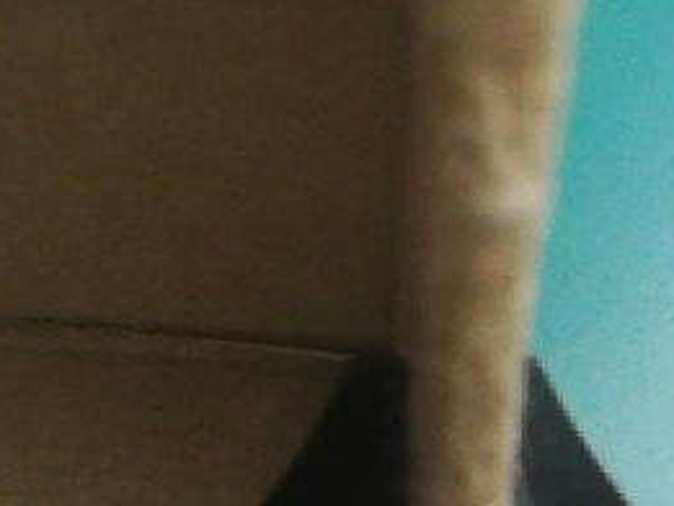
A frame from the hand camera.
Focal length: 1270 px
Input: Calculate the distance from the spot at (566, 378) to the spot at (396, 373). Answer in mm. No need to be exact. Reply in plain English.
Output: Roughly 117 mm.
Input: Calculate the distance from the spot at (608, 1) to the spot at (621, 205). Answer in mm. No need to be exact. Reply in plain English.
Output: Roughly 47 mm.
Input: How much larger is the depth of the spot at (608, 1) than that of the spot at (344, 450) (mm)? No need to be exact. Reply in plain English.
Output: Depth difference is 157 mm.
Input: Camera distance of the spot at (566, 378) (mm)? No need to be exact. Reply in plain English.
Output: It's 225 mm away.
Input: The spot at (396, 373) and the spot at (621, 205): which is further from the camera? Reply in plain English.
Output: Farther: the spot at (621, 205)
